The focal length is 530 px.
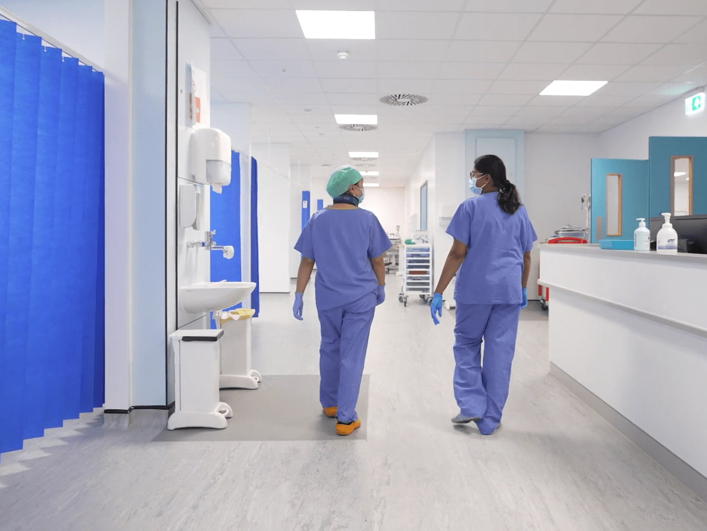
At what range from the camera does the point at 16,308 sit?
2444 millimetres

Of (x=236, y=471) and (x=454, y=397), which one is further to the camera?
(x=454, y=397)

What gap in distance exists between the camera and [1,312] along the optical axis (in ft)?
7.69

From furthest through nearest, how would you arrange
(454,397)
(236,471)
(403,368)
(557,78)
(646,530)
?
(557,78), (403,368), (454,397), (236,471), (646,530)

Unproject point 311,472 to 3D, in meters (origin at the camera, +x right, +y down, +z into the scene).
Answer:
(-0.18, 0.93, 2.41)

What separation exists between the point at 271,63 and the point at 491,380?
3.67 meters

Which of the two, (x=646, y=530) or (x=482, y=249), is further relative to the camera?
(x=482, y=249)

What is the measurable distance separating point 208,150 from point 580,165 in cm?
662

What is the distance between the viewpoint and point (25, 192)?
98.6 inches

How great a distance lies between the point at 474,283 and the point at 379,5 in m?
2.15

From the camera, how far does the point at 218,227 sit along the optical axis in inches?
203

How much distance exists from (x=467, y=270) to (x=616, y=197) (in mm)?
4929

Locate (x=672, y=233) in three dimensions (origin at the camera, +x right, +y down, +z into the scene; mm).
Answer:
(1564, -158, 2481)

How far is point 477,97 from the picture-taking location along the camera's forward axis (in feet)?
19.7

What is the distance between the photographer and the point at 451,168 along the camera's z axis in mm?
7993

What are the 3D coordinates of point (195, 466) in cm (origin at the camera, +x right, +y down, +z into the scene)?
(-72, 93, 254)

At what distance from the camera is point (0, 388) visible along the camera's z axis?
7.68ft

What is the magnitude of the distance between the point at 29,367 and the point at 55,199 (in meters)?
0.79

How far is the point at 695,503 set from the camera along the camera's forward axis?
1.98 metres

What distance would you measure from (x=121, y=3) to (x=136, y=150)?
780 mm

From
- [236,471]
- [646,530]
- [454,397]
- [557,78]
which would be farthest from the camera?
[557,78]

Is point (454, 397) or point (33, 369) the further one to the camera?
point (454, 397)

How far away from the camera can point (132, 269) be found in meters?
3.06
